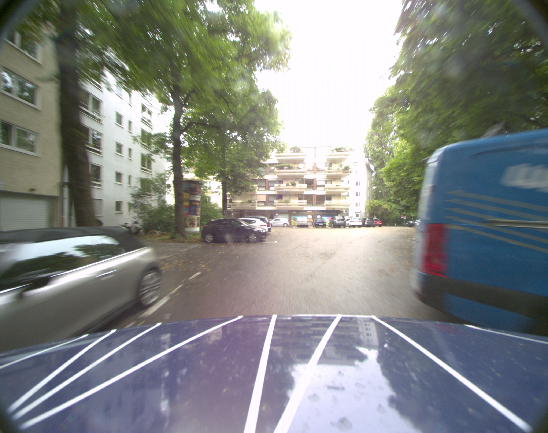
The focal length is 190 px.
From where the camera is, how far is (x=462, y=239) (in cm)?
193

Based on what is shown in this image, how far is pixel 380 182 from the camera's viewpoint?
1919 inches

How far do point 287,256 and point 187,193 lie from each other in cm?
968

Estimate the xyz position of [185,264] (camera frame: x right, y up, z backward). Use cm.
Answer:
(-321, -164, -688)

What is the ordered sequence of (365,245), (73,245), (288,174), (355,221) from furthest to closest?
(288,174) > (355,221) > (365,245) > (73,245)

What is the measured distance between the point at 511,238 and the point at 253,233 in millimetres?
10168

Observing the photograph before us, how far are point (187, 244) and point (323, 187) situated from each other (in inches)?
1065

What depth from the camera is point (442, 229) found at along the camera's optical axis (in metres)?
2.03

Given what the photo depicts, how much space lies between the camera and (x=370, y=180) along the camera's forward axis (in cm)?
5551

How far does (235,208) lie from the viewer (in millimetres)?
35040

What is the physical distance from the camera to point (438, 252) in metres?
2.01

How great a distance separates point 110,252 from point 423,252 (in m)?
4.19

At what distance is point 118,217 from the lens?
17358 mm

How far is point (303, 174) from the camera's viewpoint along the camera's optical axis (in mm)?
32318

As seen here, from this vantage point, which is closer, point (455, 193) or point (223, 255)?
point (455, 193)

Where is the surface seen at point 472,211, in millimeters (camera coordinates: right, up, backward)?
(1966, 66, -1913)

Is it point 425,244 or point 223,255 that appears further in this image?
point 223,255

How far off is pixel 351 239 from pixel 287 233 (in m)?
6.43

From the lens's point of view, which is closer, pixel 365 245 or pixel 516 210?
pixel 516 210

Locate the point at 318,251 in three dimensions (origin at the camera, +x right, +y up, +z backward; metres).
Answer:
(2.01, -1.52, -8.99)

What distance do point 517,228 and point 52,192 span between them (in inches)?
762

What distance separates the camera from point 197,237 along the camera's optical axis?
13.8 m

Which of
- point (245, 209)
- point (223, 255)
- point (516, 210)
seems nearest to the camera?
point (516, 210)
